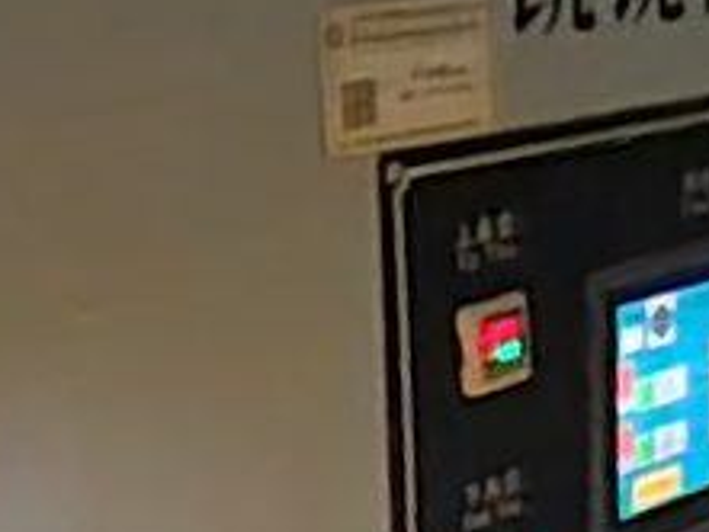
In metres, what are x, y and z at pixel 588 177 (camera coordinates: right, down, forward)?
(0.095, -0.036, 0.838)

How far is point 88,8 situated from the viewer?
651 millimetres

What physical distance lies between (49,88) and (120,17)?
34 mm

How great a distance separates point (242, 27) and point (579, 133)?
186 millimetres

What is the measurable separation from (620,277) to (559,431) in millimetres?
71

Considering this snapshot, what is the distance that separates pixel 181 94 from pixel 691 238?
0.303 metres

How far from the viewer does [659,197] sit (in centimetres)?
88.3

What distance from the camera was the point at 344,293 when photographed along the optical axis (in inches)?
29.35

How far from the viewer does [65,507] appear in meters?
0.673

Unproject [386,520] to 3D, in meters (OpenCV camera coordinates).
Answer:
(0.012, 0.096, 0.773)

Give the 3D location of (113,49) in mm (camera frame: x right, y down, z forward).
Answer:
(-77, -69, 661)

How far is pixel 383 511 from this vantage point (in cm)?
77.0

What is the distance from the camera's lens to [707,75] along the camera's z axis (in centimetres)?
89.3

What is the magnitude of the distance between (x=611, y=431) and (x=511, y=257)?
0.334ft

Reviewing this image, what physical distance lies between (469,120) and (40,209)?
19.6cm

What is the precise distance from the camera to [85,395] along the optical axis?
67.3 cm

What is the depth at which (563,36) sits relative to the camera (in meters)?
0.817

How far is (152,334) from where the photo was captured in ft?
2.260
